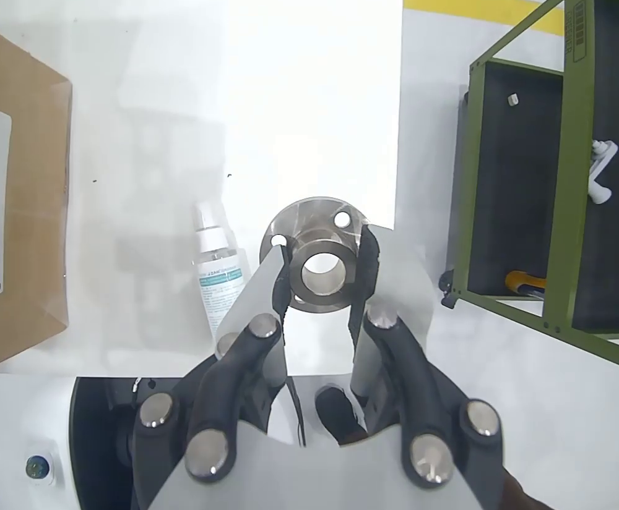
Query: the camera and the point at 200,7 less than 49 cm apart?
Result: Yes.
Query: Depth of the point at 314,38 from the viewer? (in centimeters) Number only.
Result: 27.3
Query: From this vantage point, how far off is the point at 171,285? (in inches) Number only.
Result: 11.6
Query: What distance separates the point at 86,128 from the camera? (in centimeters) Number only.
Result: 27.3
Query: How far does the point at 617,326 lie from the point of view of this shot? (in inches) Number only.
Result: 21.0
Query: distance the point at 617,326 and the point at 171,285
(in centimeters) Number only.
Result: 80.9
